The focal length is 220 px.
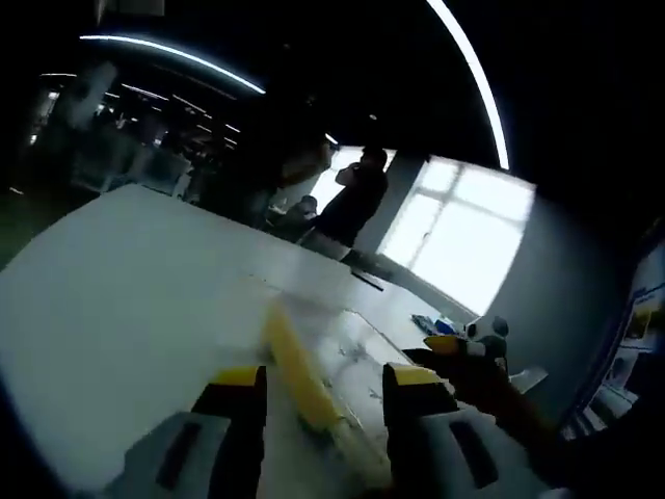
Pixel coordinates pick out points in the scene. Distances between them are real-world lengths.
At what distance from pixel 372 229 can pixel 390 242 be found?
1.505 feet

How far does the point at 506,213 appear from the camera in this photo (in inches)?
77.42

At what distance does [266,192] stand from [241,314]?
3.035 feet

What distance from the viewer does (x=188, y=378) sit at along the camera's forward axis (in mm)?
166

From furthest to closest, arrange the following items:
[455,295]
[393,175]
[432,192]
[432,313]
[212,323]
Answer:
[393,175], [432,192], [455,295], [432,313], [212,323]

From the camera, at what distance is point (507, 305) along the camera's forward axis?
1752mm

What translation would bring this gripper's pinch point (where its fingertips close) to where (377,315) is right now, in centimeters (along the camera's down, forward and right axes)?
(13.6, 62.1, 17.3)

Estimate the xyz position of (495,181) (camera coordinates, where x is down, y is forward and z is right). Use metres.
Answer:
(-1.066, 2.136, 2.185)

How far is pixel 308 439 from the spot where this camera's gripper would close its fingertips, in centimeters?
14.0

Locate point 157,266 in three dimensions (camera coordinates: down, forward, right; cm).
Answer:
(0.8, 30.1, -30.4)

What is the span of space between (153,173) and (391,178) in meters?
3.541

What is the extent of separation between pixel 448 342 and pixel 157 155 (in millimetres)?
2560

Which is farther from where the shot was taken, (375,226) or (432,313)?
(375,226)

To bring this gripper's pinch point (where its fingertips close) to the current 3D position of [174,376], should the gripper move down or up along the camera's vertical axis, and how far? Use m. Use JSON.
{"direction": "down", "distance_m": 0.063}

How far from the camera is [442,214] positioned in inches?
105.68

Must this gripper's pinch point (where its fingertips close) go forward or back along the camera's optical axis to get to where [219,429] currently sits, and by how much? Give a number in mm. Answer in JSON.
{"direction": "back", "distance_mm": 75}

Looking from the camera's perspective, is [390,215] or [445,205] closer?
[445,205]

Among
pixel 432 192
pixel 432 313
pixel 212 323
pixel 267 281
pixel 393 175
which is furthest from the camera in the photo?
pixel 393 175

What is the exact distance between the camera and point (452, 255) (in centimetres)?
244.1

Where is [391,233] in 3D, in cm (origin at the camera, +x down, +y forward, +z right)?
(-44.5, 327.6, 95.3)

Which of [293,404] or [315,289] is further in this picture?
[315,289]

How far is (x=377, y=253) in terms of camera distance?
3.368 metres

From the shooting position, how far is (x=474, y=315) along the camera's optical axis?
6.626ft

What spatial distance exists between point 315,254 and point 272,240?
1.045ft

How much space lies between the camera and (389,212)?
340.1 cm

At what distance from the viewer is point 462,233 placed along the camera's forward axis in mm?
2395

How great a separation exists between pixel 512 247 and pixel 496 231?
0.304 metres
